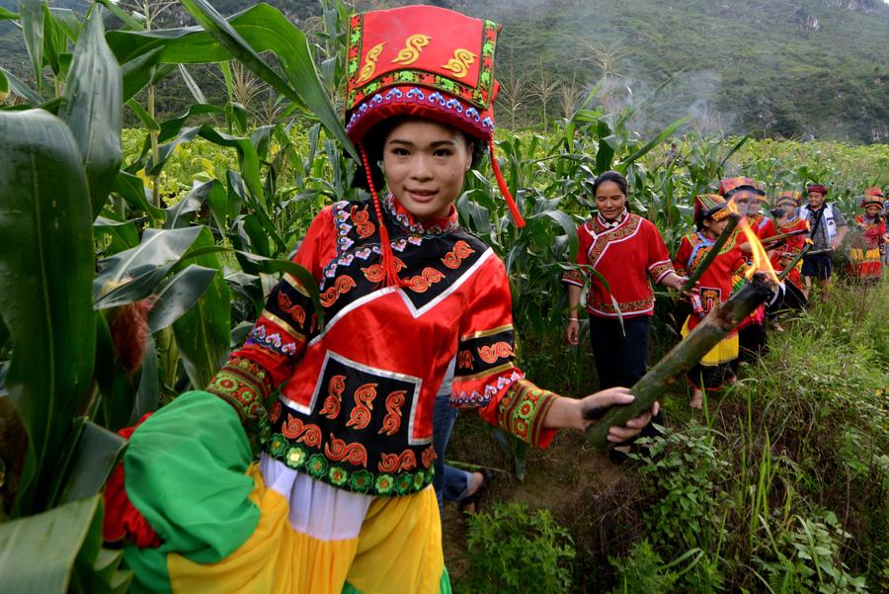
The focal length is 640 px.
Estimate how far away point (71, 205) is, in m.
1.05
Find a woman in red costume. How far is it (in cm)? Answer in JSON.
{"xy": [623, 290], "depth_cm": 356.7}
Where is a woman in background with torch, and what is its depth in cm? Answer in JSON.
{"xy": [711, 291], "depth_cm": 397.6}
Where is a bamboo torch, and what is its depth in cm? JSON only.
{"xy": [686, 355], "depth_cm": 116.3}
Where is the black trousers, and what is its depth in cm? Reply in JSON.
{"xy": [622, 354], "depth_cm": 358.9}
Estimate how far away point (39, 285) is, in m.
1.05
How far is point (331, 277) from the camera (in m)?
1.68
